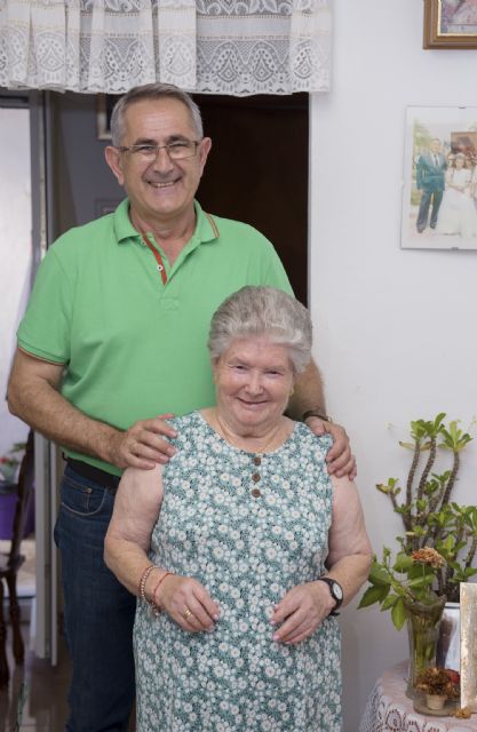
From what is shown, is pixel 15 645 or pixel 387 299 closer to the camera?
pixel 387 299

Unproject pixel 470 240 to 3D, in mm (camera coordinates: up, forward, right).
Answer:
(336, 2783, 622)

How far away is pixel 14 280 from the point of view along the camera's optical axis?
527 cm

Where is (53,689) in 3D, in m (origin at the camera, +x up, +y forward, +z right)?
(-1.20, 3.87, -0.69)

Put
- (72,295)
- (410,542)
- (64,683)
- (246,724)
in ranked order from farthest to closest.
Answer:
(64,683) > (410,542) > (72,295) > (246,724)

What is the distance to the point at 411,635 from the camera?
2.49m

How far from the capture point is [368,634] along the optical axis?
297 cm

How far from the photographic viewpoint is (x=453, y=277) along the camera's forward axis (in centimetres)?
283

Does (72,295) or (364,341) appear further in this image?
(364,341)

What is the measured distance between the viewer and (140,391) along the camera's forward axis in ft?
7.53

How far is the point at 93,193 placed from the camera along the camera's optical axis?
4.42 metres

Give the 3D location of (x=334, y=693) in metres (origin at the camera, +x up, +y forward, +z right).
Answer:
(-0.67, 2.12, 0.20)

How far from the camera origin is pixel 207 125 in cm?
476

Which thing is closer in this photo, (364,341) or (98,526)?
(98,526)

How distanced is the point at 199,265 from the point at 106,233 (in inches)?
8.9

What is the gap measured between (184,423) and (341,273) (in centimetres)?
91

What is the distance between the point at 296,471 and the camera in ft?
6.79

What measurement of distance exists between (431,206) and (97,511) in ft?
3.93

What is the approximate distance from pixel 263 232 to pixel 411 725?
283cm

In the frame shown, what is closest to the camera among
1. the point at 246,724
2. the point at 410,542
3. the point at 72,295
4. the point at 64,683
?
the point at 246,724

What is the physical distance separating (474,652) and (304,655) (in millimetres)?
474

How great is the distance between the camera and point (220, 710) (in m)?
1.96

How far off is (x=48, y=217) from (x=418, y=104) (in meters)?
1.65
